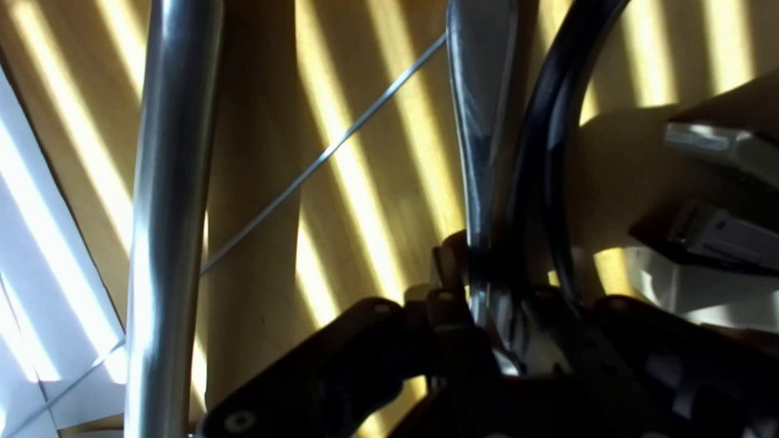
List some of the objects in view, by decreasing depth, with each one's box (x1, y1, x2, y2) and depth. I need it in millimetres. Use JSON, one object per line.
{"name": "white paper sheet", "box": [0, 283, 57, 437], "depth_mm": 179}
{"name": "white paper sheet", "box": [0, 74, 126, 428], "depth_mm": 173}
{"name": "silver metal tube", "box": [447, 0, 519, 336], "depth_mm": 141}
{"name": "silver metal tube", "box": [124, 0, 223, 438], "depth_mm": 138}

